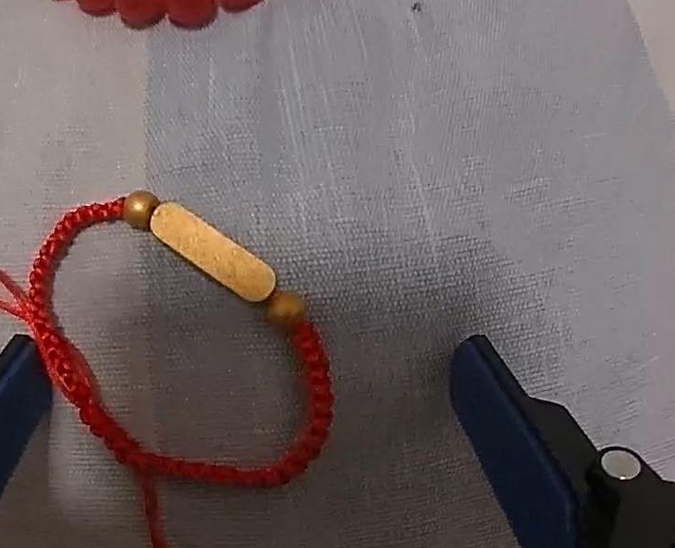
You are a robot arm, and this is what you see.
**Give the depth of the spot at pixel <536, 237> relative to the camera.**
5.2 inches

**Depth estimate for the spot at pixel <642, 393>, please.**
5.1 inches

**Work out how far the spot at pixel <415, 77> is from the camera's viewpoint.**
5.4 inches

